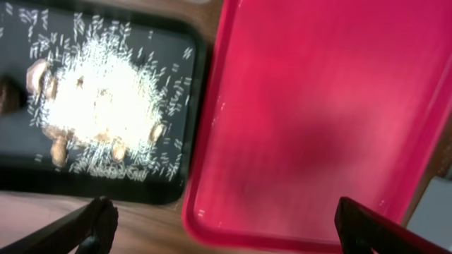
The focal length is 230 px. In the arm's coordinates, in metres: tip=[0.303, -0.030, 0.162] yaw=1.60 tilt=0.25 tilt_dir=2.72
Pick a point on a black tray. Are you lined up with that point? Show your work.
Black tray: at (27, 176)
Going straight down, the gripper lands at: (208, 122)
Offset right in the image ≈ -0.195 m
Offset up in the image ≈ -0.054 m
Image right, in the arm's axes = (cos(yaw), sin(yaw)) = (cos(1.60), sin(1.60)) = (-0.029, 1.000)
Image up, in the arm's axes = (-sin(yaw), cos(yaw)) = (-1.000, -0.029)
Move = offset right · image right + offset up · image up = -0.195 · (-0.029, 1.000) + (-0.054) · (-1.000, -0.029) = (0.060, -0.193) m
New position = tip + move = (0.303, -0.030) + (0.060, -0.193) = (0.363, -0.223) m
Length of the move = √(0.060² + (-0.193)²) = 0.202 m
Lined up (within 0.02 m)? 0.202 ≥ 0.02, so no
